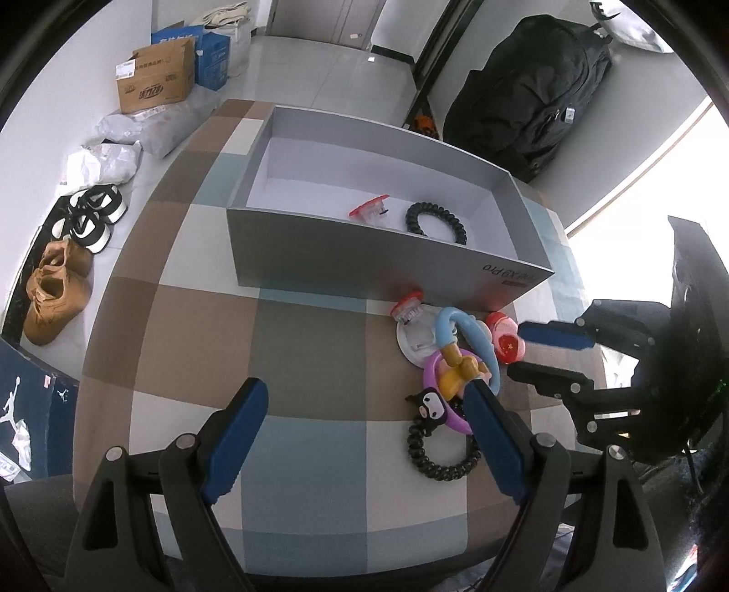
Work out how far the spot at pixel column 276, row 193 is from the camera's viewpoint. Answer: About 17.8 centimetres.
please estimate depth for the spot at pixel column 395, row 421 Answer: About 14.4 centimetres.
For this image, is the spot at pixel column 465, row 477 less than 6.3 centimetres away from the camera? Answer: No.
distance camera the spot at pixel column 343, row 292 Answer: About 15.9 centimetres.
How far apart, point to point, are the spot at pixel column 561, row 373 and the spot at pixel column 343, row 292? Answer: About 14.1 centimetres.
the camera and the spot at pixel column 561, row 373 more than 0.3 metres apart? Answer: No.
